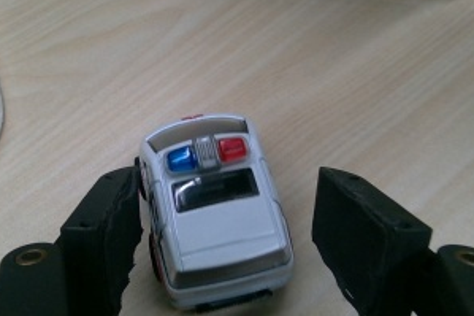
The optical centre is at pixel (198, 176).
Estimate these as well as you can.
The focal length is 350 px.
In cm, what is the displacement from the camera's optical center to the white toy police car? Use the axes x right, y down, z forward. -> [0.5, 0.8, 10.2]
